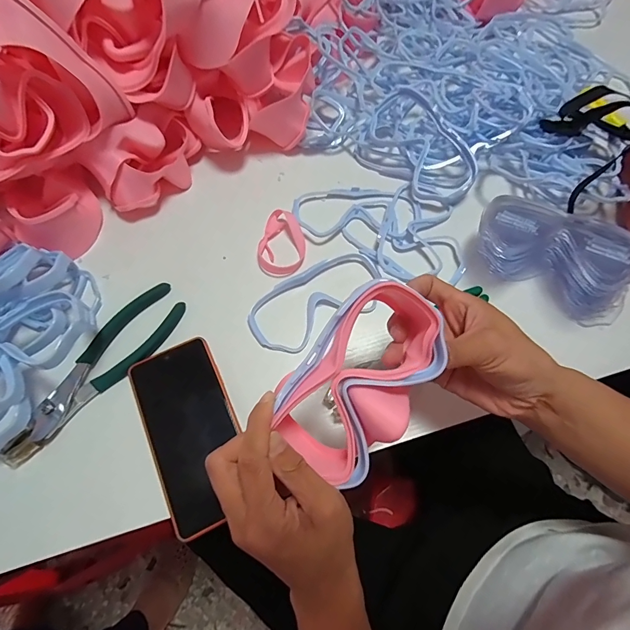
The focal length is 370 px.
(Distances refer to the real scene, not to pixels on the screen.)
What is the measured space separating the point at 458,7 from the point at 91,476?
776mm

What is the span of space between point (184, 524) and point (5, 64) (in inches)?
18.12

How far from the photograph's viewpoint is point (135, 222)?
0.444m

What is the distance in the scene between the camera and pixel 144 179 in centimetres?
41.3

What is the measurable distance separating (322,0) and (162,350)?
51.9 cm

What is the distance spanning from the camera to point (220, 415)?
342 mm

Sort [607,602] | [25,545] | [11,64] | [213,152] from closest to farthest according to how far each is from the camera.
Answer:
[607,602]
[25,545]
[11,64]
[213,152]

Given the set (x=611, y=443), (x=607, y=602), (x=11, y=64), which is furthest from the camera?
(x=11, y=64)

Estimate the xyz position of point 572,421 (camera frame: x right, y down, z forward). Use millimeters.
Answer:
(184, 76, 266)

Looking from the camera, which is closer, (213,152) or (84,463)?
(84,463)

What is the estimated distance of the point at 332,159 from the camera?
19.04 inches

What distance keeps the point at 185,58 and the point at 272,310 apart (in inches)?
11.50

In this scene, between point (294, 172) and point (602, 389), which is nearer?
point (602, 389)

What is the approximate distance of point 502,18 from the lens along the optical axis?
1.789 feet

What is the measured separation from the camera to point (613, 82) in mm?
548

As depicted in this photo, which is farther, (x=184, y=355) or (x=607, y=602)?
(x=184, y=355)

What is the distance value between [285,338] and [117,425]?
0.663 ft

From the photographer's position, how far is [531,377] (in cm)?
24.8

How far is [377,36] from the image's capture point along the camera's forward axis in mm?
547

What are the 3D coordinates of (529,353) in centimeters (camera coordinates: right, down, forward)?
(14.8, 2.6, 25.7)

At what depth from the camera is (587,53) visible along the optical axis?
54.9cm

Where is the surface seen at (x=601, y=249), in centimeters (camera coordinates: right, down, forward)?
(26.6, -6.0, 34.5)

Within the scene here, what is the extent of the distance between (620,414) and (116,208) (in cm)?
52.8
